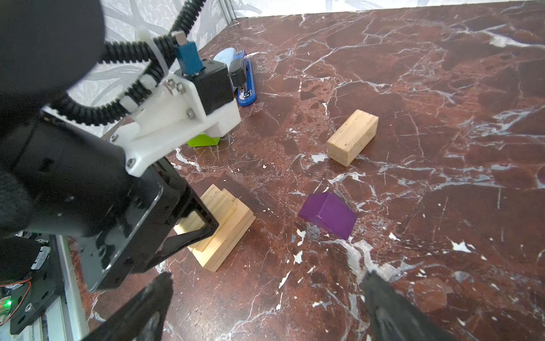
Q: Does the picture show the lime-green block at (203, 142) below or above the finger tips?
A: above
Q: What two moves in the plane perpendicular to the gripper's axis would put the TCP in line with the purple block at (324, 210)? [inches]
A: 2.4 in right, 1.3 in down
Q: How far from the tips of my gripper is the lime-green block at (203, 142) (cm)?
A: 29.1 cm
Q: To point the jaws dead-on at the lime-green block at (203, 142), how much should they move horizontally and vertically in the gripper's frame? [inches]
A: 4.2 in left, 1.0 in down
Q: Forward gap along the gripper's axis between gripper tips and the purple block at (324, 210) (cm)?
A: 9.5 cm
